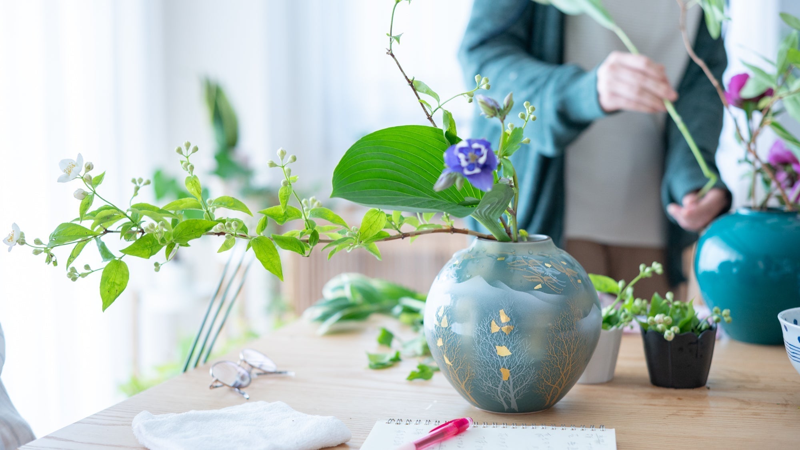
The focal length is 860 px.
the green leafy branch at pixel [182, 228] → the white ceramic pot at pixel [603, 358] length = 643 mm
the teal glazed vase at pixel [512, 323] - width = 223 mm
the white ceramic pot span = 92 mm
